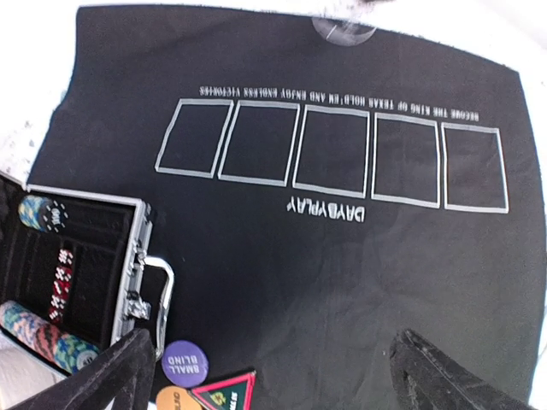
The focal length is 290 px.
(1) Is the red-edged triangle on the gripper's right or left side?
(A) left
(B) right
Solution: (A) left
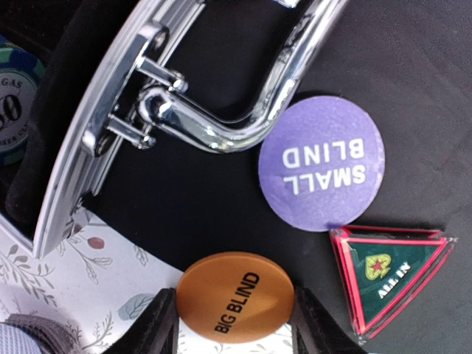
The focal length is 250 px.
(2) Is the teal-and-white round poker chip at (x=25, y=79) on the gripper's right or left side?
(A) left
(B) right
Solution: (A) left
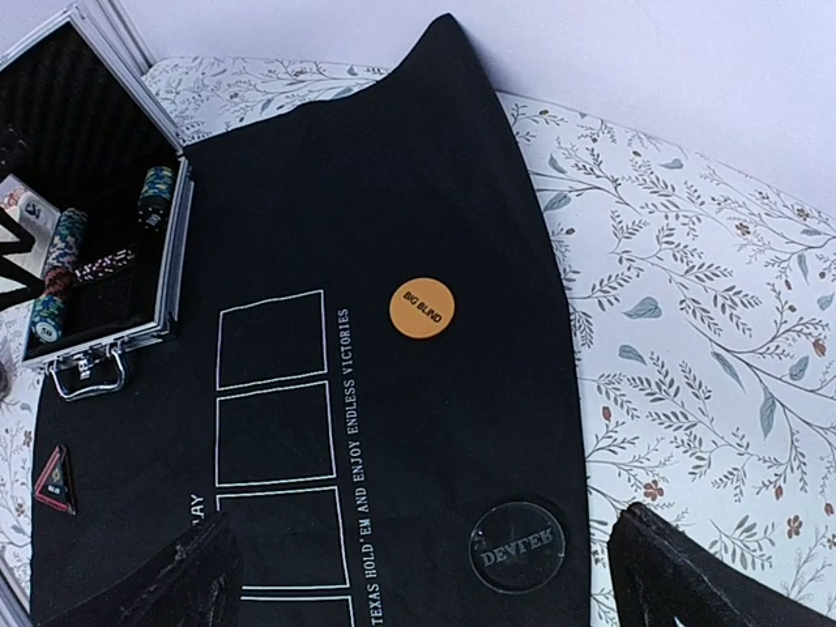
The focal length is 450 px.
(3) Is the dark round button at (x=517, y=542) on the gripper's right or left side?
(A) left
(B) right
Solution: (B) right
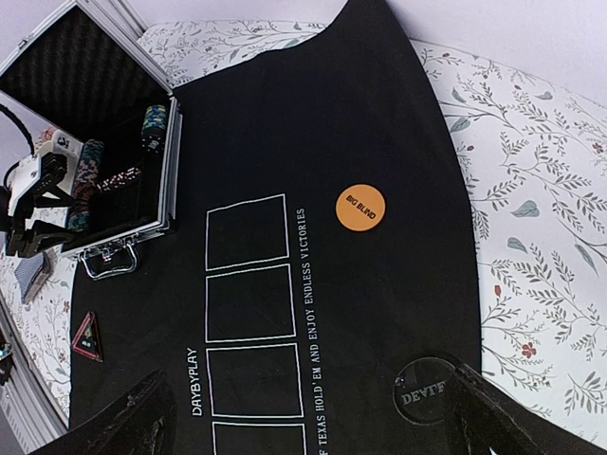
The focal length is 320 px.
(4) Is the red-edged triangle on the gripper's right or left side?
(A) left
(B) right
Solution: (A) left
